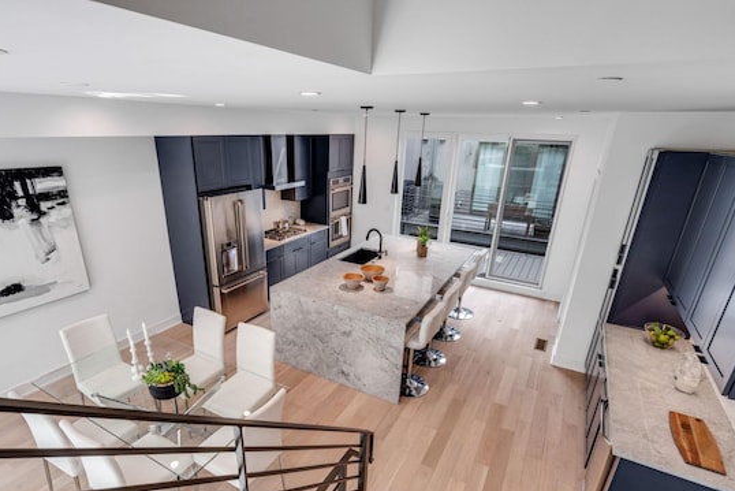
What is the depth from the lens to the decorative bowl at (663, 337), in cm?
347.9
